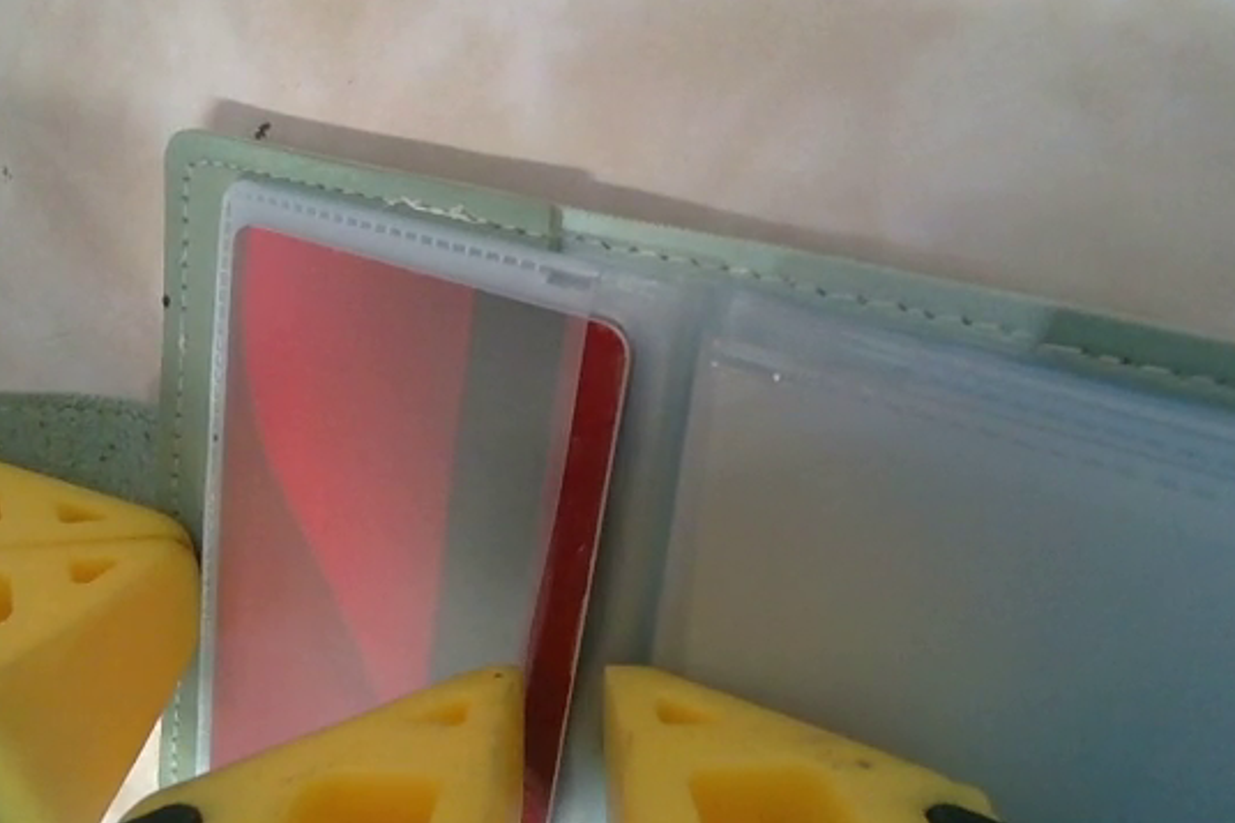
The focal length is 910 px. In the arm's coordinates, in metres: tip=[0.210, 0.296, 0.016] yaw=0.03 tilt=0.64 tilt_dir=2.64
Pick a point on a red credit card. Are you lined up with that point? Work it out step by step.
Red credit card: pixel (319, 499)
Where the gripper would land, going straight down: (576, 701)
Gap right in the image ≈ -0.037 m
Gap up in the image ≈ 0.016 m
Image right, in the arm's axes = (cos(yaw), sin(yaw)) = (cos(0.03), sin(0.03)) = (1.000, 0.030)
Image up, in the arm's axes = (-sin(yaw), cos(yaw)) = (-0.030, 1.000)
Move = gap right × image right + gap up × image up = -0.037 × (1.000, 0.030) + 0.016 × (-0.030, 1.000) = (-0.037, 0.015) m
Target = tip + move = (0.210, 0.296) + (-0.037, 0.015) = (0.173, 0.311) m
Distance to move = √((-0.037)² + 0.015²) = 0.040 m
Lined up (within 0.02 m)? 0.040 ≥ 0.02, so no
